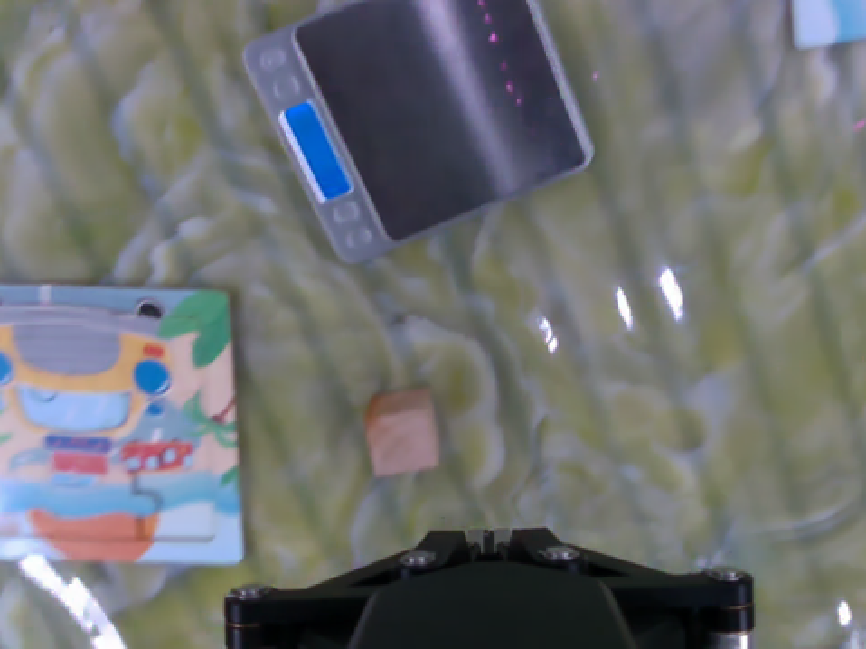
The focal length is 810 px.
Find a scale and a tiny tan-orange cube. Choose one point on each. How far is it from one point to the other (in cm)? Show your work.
Scale: pixel (413, 87), depth ≈ 36.3 cm
Tiny tan-orange cube: pixel (402, 411), depth ≈ 39.5 cm
Difference across the image ≈ 14.7 cm
Depth difference = 39.5 - 36.3 = 3.2 cm
Distance = √(difference across the image² + depth difference²) = √(14.7² + 3.2²) = 15.0 cm
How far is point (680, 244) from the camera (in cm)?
39.9
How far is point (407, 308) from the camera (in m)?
0.41
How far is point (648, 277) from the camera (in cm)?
40.3
